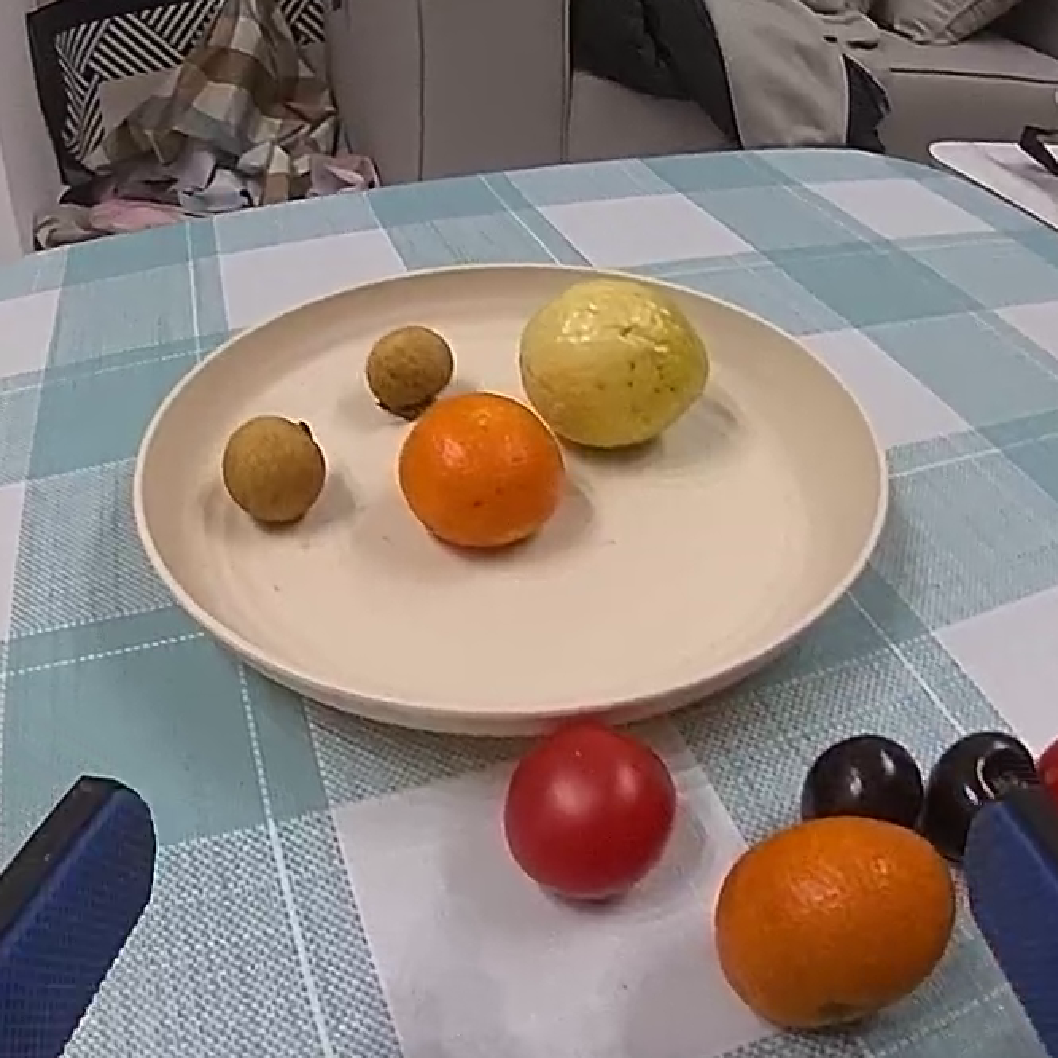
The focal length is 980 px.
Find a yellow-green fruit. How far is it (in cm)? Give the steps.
Position in the image: (616, 365)
Opposite edges: (558, 296), (663, 431)
Size in pixels = √((663 - 558)² + (431 - 296)²) = 171 px
Actual size ≈ 5.6 cm
Distance = focal length · actual size / size in pixels = 980 · 5.6 / 171 = 32.1 cm
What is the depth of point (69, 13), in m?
1.776
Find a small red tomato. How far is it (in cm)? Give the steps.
Position in the image: (589, 796)
Opposite edges: (548, 890), (625, 735)
Size in pixels = √((625 - 548)² + (890 - 735)²) = 173 px
Actual size ≈ 3.7 cm
Distance = focal length · actual size / size in pixels = 980 · 3.7 / 173 = 21.0 cm
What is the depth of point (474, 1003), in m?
0.188
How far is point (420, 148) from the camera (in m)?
1.382
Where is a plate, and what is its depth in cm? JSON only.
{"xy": [686, 559], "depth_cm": 29.6}
